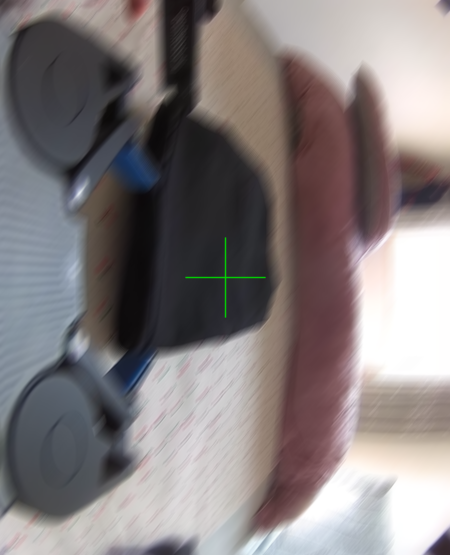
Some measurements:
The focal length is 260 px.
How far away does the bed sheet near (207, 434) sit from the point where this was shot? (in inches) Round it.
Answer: Its depth is about 12 inches.
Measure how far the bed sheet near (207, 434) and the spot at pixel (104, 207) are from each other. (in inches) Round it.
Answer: About 12 inches.
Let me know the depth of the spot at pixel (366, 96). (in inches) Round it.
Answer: Maybe 22 inches.
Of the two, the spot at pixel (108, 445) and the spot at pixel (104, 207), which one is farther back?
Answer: That's the spot at pixel (104, 207).
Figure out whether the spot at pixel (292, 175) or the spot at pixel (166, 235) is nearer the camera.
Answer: It's the spot at pixel (166, 235).
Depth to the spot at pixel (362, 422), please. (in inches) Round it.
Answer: It's about 66 inches away.
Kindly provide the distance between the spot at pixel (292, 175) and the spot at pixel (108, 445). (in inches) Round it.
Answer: ~25 inches
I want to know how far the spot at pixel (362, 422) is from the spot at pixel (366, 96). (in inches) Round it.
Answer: Looks like 92 inches.
